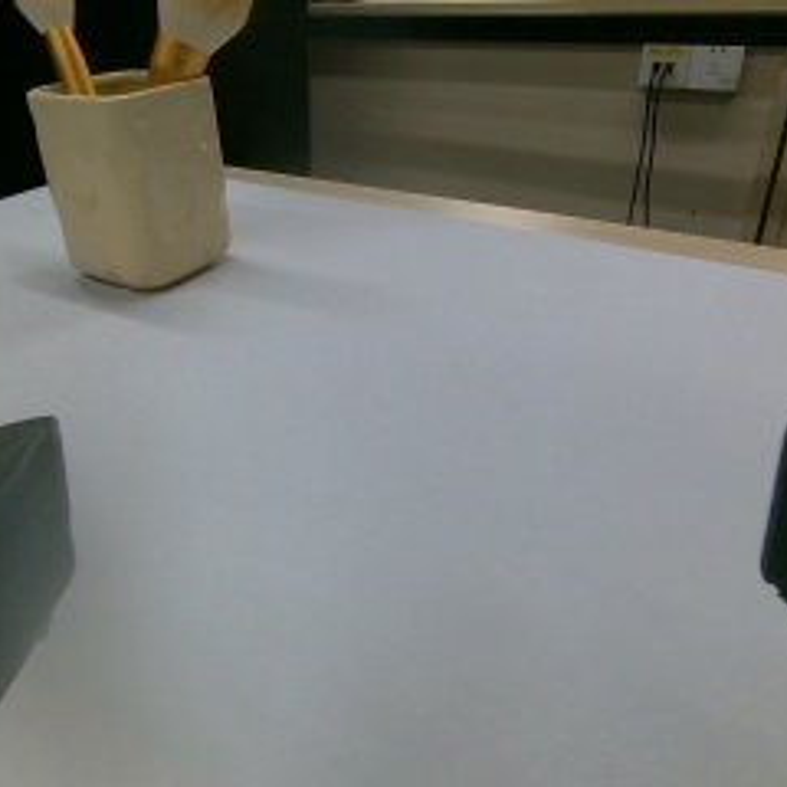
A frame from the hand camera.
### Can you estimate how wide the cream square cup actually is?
About 0.096 metres

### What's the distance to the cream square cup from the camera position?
About 0.366 metres

